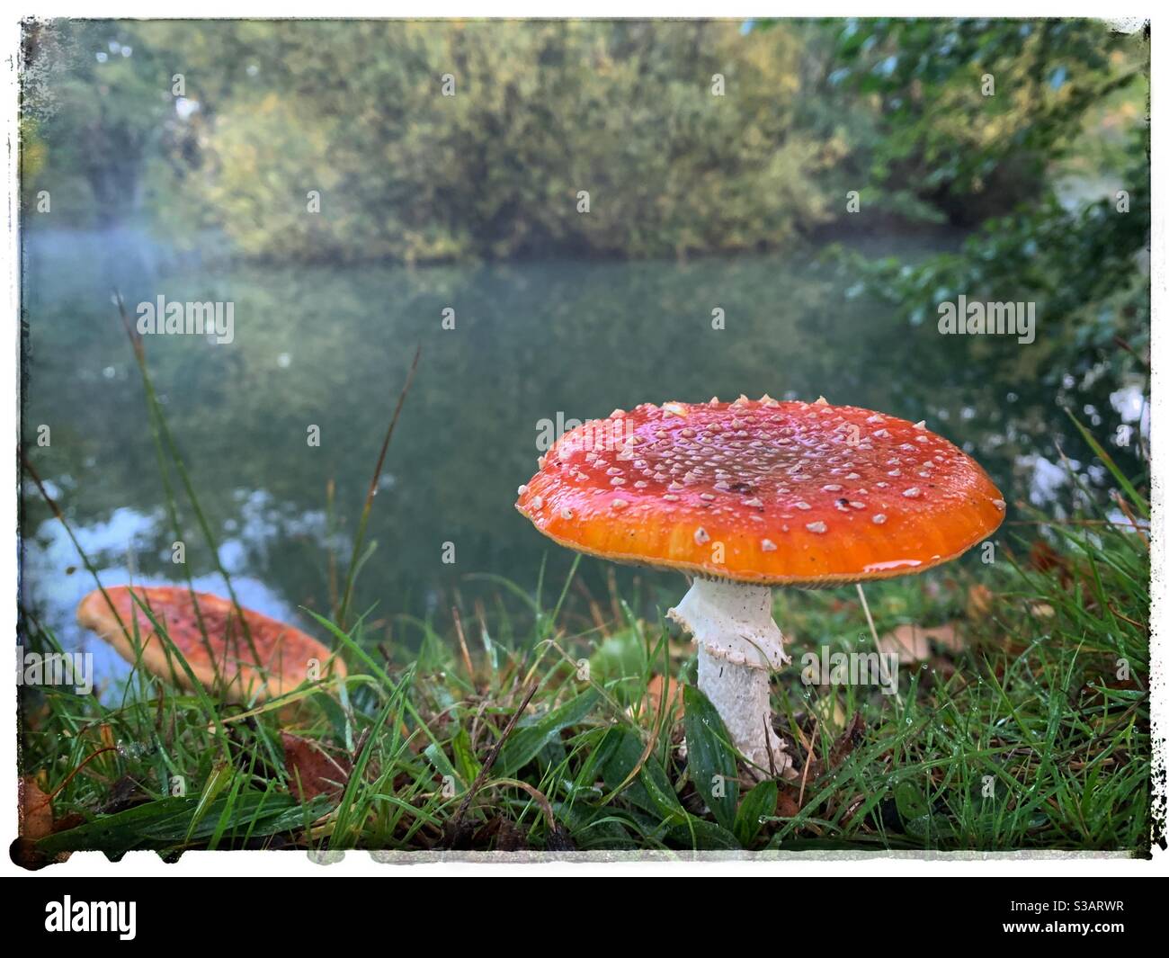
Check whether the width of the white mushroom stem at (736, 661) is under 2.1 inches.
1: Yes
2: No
1
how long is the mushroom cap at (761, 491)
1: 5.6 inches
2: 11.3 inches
1
